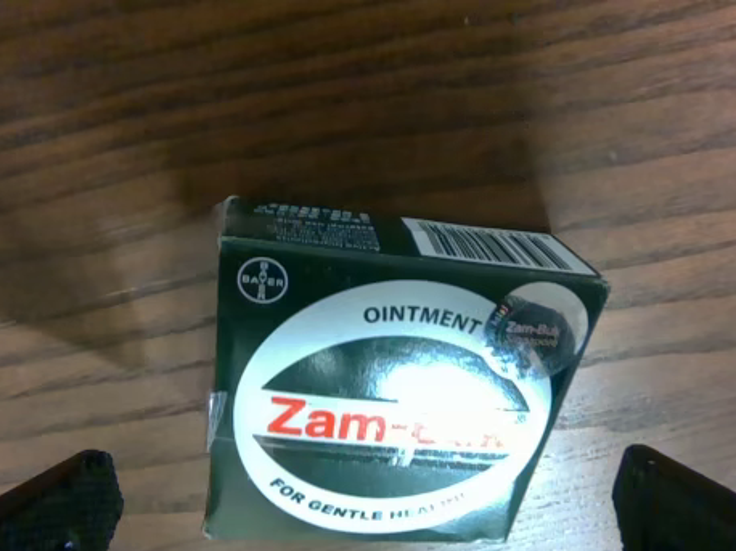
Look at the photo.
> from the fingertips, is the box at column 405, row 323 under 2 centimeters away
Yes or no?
no
